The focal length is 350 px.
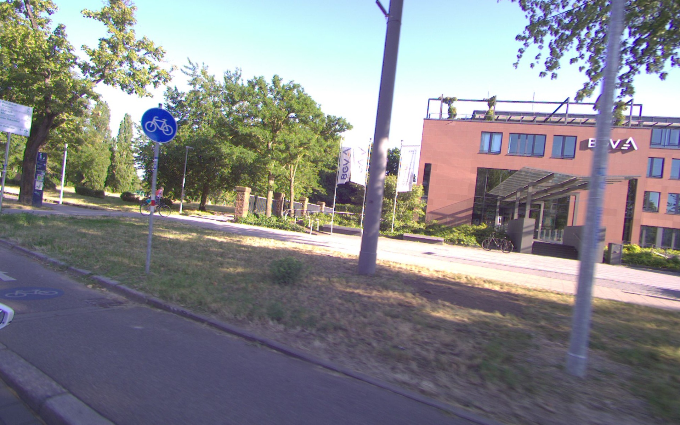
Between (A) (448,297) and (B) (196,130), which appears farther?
(B) (196,130)

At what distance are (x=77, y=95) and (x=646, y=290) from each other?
25899mm

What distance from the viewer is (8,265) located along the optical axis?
643 centimetres

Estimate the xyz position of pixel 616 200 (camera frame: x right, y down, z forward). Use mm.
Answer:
(27064, -1993, 34398)

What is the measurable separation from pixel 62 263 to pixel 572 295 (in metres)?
10.9

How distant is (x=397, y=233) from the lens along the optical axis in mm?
23226

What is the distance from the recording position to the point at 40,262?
6937 millimetres

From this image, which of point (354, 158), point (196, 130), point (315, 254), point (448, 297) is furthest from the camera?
point (196, 130)

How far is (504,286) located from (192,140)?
25.3m

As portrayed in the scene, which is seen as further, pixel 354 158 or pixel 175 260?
pixel 354 158

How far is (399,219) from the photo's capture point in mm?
25557

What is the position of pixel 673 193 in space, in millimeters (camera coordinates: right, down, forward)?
(37239, -3031, 39200)

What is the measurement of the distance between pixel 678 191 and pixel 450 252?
3900 cm

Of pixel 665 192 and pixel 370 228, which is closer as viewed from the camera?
pixel 370 228

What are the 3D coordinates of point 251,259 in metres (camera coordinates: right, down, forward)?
(-2.26, 0.92, 8.82)

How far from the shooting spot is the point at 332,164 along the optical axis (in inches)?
1933

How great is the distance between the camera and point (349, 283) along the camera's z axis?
7171 mm

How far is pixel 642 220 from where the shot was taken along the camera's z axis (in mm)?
39701

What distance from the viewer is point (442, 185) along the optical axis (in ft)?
127

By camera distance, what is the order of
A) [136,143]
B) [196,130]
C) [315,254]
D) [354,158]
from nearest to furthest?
[315,254] → [354,158] → [136,143] → [196,130]

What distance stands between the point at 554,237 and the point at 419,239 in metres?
16.5

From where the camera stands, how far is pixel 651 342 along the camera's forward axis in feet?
16.4

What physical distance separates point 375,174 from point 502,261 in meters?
10.1
